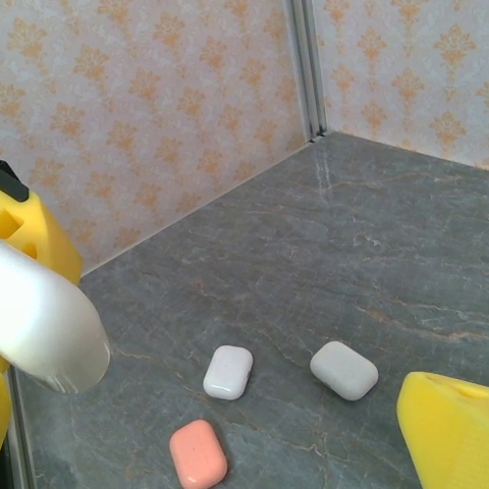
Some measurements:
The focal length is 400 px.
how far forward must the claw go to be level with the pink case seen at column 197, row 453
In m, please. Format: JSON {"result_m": 0.169}
